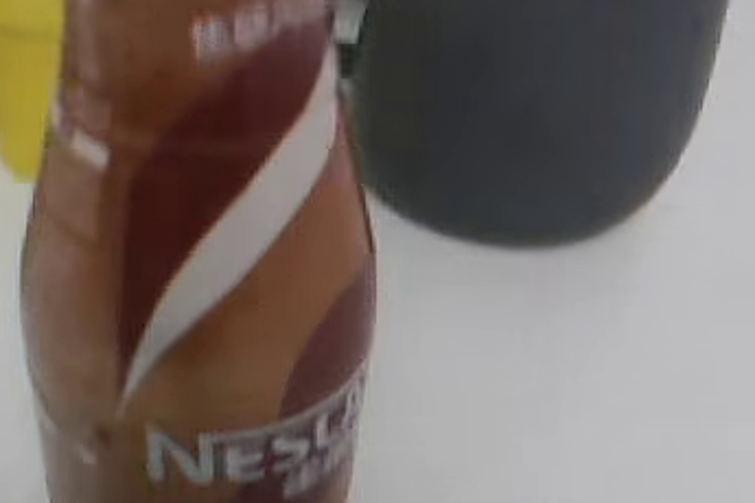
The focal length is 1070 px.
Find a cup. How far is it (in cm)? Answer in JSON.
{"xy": [541, 36], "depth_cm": 23.2}
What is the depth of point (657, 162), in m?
0.26
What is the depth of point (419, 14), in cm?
24.7
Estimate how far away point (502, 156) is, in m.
0.25
